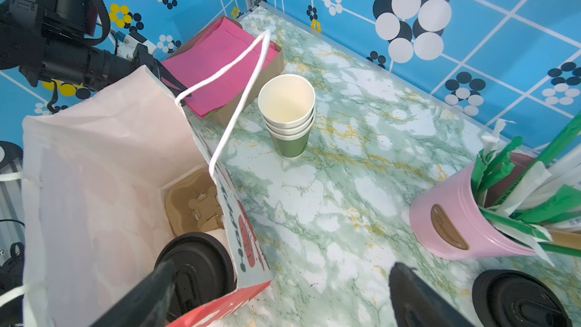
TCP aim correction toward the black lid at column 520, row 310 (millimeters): right: 314 / down: 213
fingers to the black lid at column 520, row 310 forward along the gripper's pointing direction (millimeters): 108
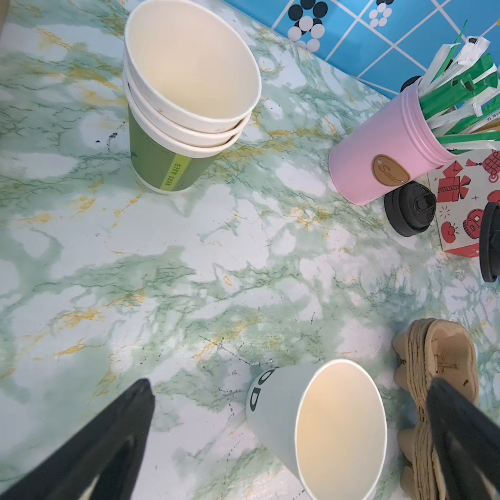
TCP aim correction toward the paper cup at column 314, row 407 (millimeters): right: 32 / down: 192
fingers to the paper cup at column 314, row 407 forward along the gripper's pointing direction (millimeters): 121
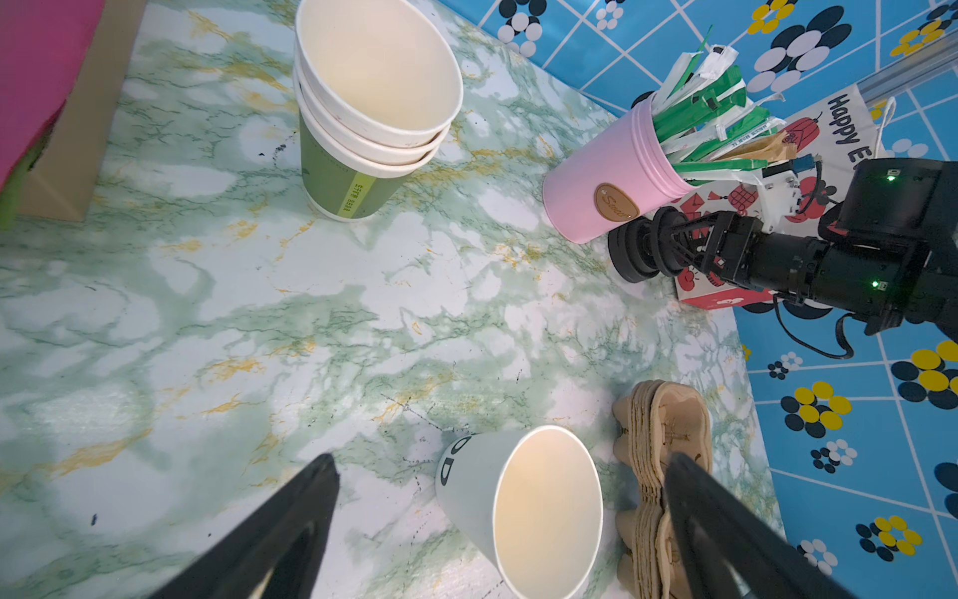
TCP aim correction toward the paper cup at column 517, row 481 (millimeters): right: 20 / down: 188
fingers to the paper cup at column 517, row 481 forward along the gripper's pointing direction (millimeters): 124
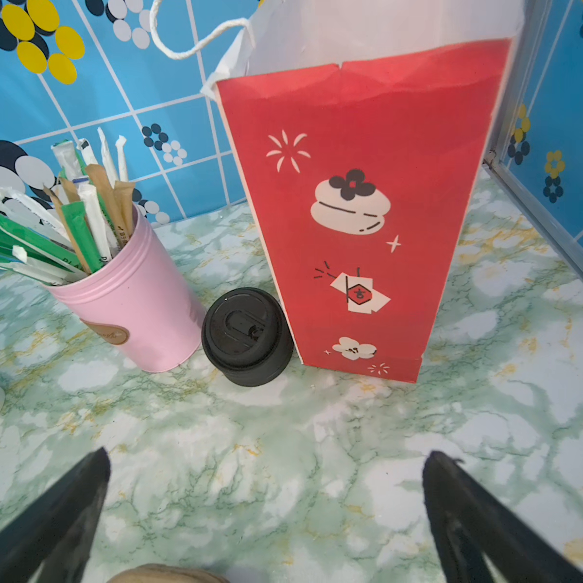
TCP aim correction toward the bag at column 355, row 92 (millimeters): right: 38 / up: 94
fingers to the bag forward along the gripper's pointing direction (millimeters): 86
